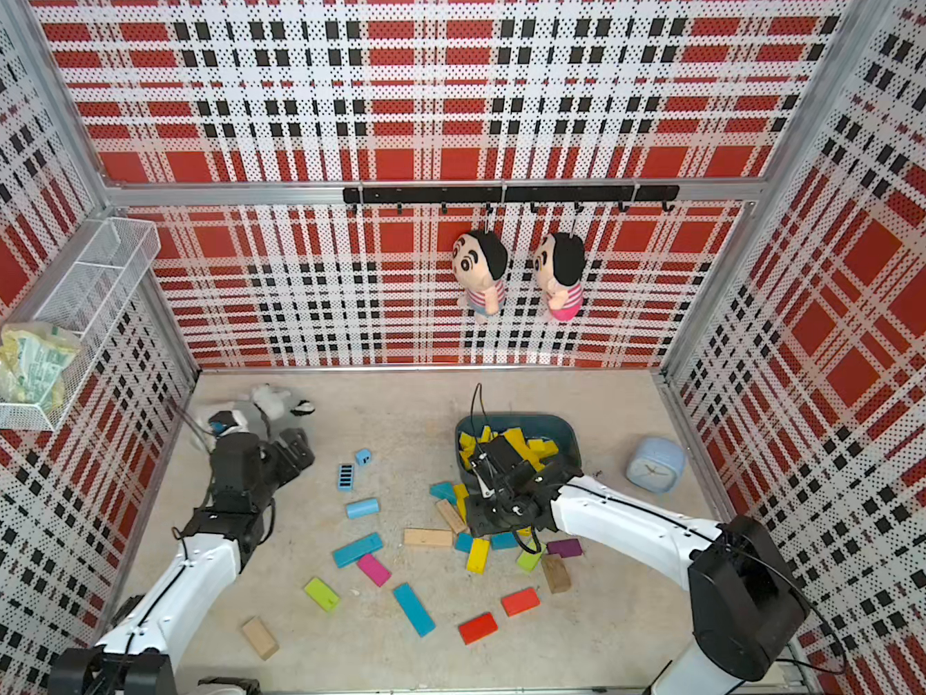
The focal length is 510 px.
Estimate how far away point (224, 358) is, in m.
1.256
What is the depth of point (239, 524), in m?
0.624
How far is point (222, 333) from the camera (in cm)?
119.5
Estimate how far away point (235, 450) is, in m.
0.645
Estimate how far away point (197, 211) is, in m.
0.959
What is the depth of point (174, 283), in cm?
108.0
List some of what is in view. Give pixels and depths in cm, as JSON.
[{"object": "blue-shirt hanging plush doll", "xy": [479, 258], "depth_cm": 92.6}, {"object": "teal triangular block", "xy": [445, 490], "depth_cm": 99.6}, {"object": "black hook rail", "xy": [353, 196], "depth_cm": 89.7}, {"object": "yellow-green packet in basket", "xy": [30, 361], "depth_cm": 63.7}]
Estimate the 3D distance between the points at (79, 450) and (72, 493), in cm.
7.5
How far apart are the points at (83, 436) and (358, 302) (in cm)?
59.8
